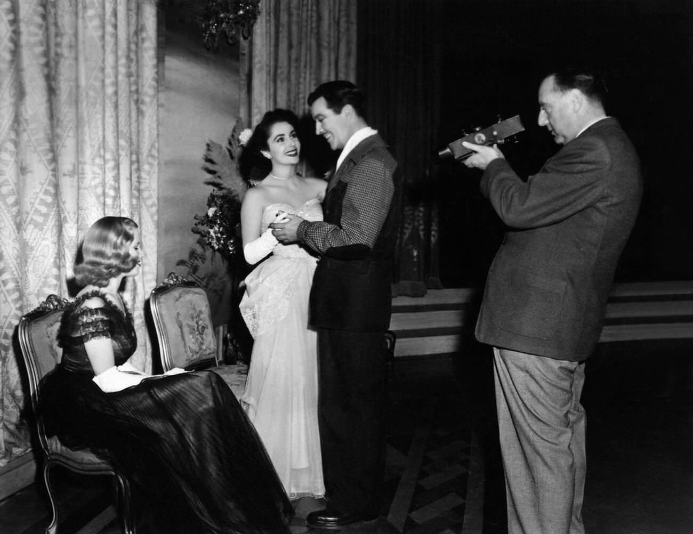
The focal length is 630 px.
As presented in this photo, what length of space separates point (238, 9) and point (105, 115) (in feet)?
5.18

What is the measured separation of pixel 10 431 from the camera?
291 cm

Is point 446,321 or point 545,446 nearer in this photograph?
point 545,446

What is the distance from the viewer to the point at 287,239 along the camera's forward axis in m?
2.59

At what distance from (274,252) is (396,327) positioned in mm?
3408

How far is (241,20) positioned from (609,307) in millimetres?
5140

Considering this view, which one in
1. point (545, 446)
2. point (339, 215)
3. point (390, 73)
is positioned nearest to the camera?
point (545, 446)

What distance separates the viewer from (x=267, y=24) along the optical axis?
15.7 feet

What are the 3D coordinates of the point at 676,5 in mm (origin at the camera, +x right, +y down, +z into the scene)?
(3792, -3007, 7281)

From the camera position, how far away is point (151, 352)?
370cm

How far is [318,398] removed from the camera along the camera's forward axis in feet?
8.59

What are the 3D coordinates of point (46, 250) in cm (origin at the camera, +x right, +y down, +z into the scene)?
(-139, -8, 294)

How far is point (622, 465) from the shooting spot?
336cm

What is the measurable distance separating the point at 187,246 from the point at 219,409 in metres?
1.96

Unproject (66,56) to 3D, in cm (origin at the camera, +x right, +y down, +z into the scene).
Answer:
(-132, -99, 297)

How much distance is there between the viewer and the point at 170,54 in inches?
154

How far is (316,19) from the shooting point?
5328 mm

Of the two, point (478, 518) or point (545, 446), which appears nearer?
point (545, 446)

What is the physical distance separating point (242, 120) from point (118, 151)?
1523 millimetres

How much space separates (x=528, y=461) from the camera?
6.82ft

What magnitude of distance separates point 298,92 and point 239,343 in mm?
2114

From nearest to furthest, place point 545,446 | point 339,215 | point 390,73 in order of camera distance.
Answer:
point 545,446 < point 339,215 < point 390,73

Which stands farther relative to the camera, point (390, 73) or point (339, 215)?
point (390, 73)
